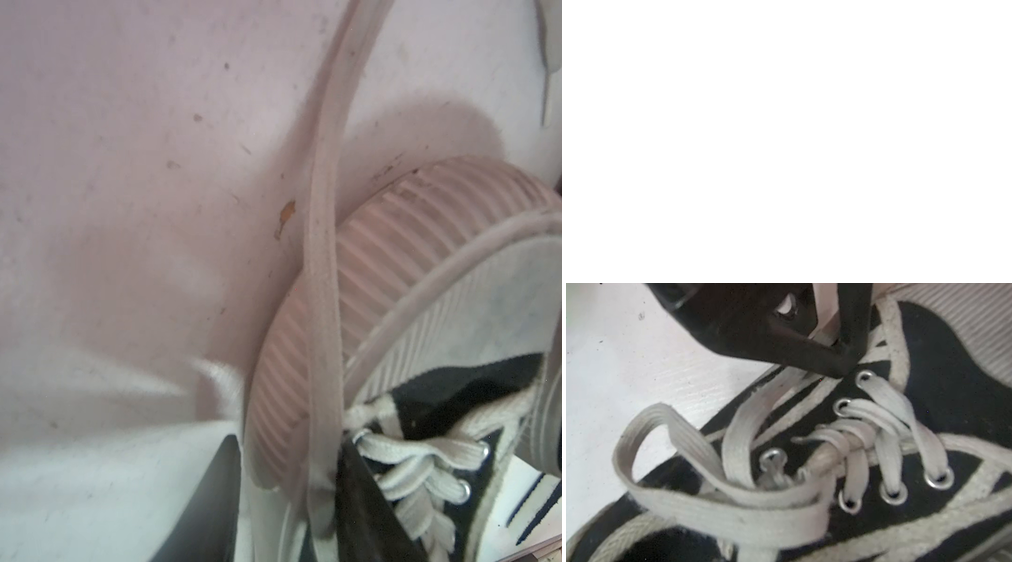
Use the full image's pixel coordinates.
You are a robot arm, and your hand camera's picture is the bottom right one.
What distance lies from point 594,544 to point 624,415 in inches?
3.44

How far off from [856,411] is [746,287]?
0.218 feet

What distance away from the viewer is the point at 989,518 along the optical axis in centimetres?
11.5

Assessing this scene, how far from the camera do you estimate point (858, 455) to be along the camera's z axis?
0.121 m

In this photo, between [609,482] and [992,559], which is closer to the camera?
[992,559]

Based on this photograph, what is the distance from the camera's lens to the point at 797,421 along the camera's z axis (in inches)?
5.04

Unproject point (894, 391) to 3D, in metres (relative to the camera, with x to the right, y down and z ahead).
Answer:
(0.037, -0.011, 0.125)

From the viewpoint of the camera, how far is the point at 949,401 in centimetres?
12.5

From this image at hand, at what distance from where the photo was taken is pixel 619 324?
0.675 feet

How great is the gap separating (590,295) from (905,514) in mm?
226

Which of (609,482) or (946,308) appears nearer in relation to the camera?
(946,308)

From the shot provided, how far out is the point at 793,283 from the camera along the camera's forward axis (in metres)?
0.084

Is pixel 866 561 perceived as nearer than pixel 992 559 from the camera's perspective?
Yes

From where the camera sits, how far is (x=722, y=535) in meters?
0.088

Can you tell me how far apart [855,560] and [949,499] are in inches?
1.36

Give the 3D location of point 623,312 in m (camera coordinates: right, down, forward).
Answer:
(-0.108, -0.067, 0.206)

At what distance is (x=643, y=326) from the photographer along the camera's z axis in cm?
20.1
